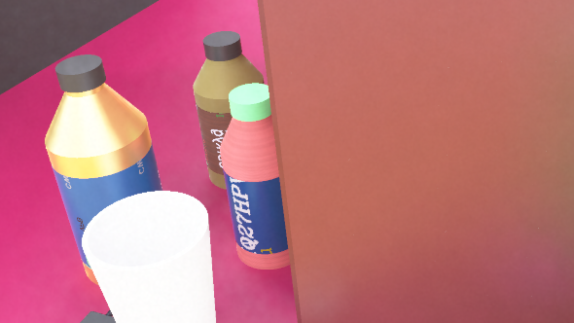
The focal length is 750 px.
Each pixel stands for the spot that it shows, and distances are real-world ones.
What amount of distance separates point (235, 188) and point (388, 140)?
0.546 ft

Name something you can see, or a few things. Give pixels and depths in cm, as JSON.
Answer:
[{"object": "cup", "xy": [161, 292], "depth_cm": 41.0}, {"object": "bottle", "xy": [96, 146], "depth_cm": 49.3}]

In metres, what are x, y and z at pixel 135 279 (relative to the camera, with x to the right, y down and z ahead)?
(-0.080, 0.062, 0.401)

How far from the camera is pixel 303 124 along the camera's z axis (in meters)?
0.382

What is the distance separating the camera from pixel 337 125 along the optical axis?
15.01 inches

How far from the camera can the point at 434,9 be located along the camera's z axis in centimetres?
34.3

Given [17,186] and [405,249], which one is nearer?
[405,249]

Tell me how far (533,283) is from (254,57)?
0.506 meters

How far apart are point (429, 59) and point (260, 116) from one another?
0.167 metres

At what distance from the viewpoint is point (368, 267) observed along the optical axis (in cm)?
43.3

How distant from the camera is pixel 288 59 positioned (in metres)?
0.363

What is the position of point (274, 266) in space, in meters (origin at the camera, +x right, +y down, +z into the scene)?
(-0.009, 0.077, 0.554)

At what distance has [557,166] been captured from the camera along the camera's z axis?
38.6 centimetres

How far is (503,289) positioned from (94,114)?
280 mm

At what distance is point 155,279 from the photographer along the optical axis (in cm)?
40.3

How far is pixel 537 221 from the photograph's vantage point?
0.407 m
